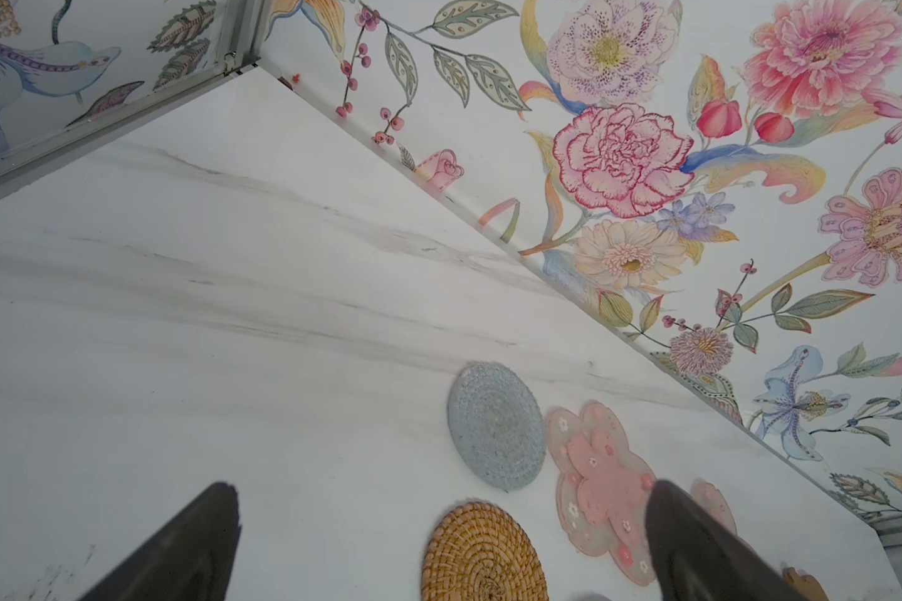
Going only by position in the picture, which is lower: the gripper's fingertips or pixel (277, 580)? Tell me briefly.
Pixel (277, 580) is lower in the picture.
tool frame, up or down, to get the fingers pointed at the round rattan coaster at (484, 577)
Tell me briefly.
Move down.
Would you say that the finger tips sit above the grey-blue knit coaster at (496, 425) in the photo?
No.
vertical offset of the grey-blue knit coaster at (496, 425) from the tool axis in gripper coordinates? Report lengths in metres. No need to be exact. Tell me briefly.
The gripper should go 0.20 metres down.
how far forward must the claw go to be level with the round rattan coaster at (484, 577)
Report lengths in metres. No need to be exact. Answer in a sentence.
Ignoring sideways offset, the round rattan coaster at (484, 577) is ahead of the fingertips along the tool axis by 0.11 metres.
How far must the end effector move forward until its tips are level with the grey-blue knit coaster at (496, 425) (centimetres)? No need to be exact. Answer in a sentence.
The forward offset of the grey-blue knit coaster at (496, 425) from the gripper's fingertips along the gripper's axis is 22 centimetres.
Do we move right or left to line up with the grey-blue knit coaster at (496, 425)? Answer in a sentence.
To grasp the grey-blue knit coaster at (496, 425), the jaws have to slide right.
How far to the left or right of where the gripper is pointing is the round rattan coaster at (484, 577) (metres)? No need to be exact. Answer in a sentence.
Laterally, the round rattan coaster at (484, 577) lies away from the gripper tips by 0.03 metres to the right.
